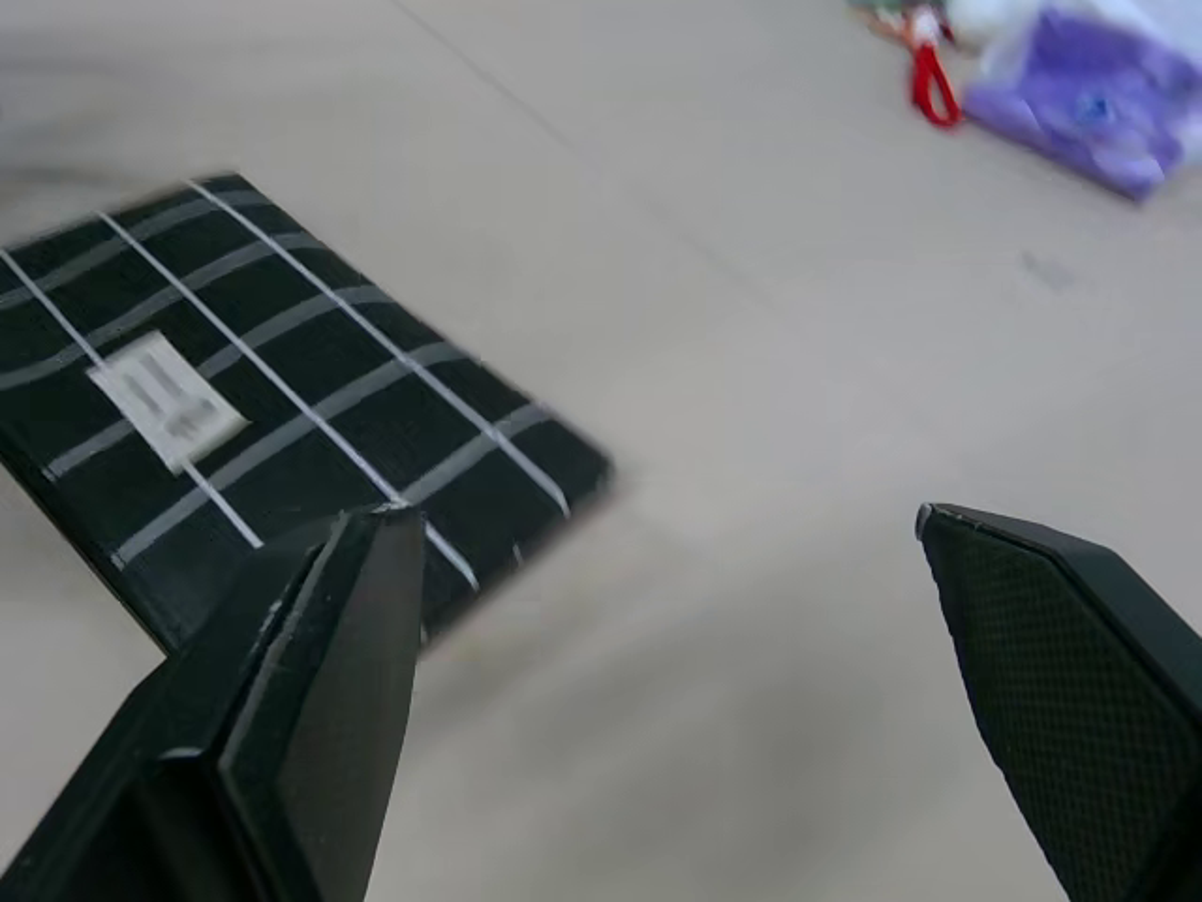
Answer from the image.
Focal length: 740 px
Distance of the small white label from the lens (cm)?
23.0
I'd like to know the width of the small white label. I need it in cm.
2.6
